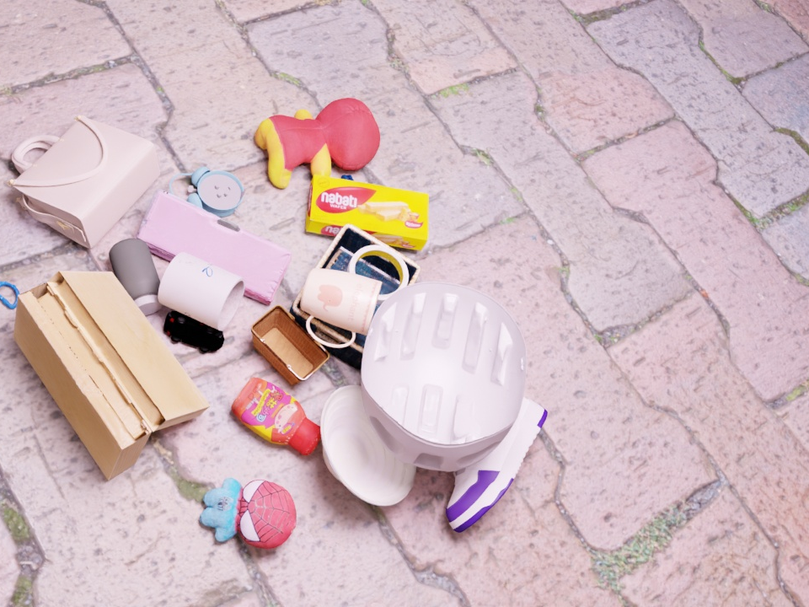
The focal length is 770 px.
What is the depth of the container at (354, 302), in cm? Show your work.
Edge pixels: (384, 243), (319, 344)
True size ≈ 18.8 cm
Apparent size = √((384 − 319)² + (344 − 243)²) = 120 px
Distance from the camera = focal length × true size ÷ apparent size = 770 × 18.8 ÷ 120 = 120.6 cm
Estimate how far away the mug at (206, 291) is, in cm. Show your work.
Edge pixels: (161, 276), (237, 309)
True size ≈ 12.1 cm
Apparent size = √((237 − 161)² + (309 − 276)²) = 83 px
Distance from the camera = focal length × true size ÷ apparent size = 770 × 12.1 ÷ 83 = 112.3 cm
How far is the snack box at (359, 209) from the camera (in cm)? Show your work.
Edge pixels: (309, 203), (429, 223)
True size ≈ 20.2 cm
Apparent size = √((429 − 309)² + (223 − 203)²) = 122 px
Distance from the camera = focal length × true size ÷ apparent size = 770 × 20.2 ÷ 122 = 127.5 cm
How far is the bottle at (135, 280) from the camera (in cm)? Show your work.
Edge pixels: (124, 239), (150, 315)
True size ≈ 11.8 cm
Apparent size = √((150 − 124)² + (315 − 239)²) = 80 px
Distance from the camera = focal length × true size ÷ apparent size = 770 × 11.8 ÷ 80 = 113.6 cm
